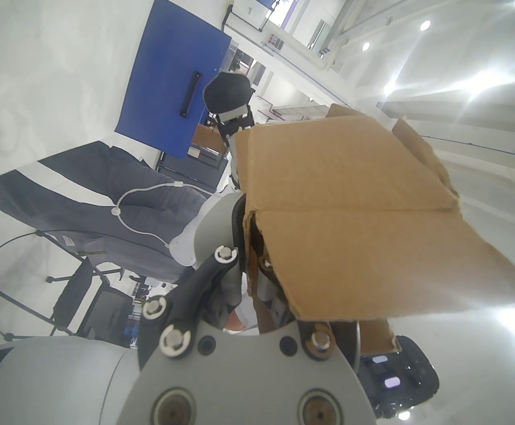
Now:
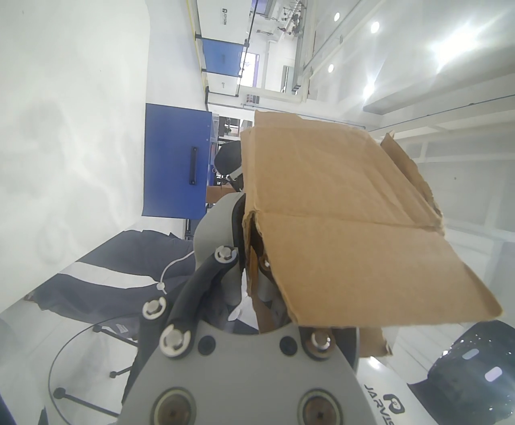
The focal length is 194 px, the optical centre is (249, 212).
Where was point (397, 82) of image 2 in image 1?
[419, 92]
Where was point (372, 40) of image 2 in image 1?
[417, 37]
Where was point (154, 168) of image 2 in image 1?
[143, 79]
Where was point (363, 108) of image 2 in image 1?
[376, 104]
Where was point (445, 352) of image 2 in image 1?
hidden
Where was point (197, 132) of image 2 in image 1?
[207, 55]
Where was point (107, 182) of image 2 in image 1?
[82, 77]
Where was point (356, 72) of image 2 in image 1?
[388, 63]
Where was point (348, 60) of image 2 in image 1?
[385, 47]
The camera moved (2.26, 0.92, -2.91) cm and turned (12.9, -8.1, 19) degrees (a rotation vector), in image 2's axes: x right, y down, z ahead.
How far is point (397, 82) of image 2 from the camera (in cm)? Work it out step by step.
In image 1: (419, 92)
Lens distortion: too large to triangulate
Depth by eye ≈ 427.7 cm
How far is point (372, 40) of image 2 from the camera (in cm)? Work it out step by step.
In image 1: (417, 37)
Lens distortion: too large to triangulate
Depth by eye ≈ 431.3 cm
